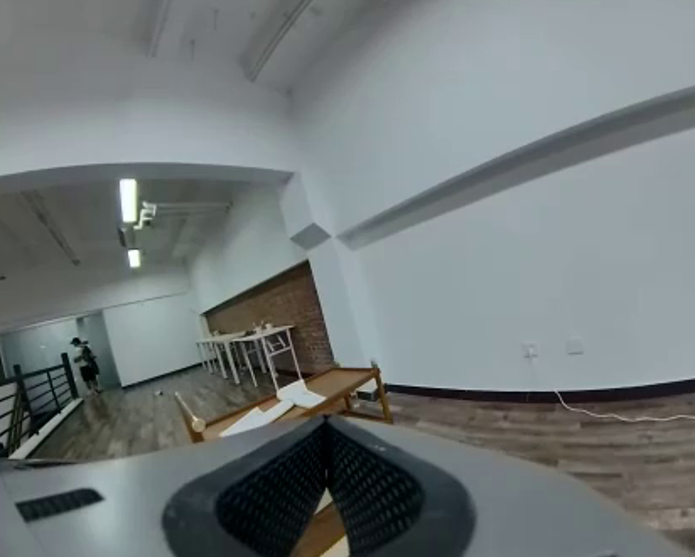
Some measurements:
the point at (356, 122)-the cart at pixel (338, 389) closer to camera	The cart at pixel (338, 389)
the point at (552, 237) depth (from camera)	1.22 m
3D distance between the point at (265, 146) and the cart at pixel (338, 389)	2.00 m
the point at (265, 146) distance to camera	1.98 m
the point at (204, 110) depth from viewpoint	1.64 m
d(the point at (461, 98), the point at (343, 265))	1.46 m
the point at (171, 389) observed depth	4.02 m
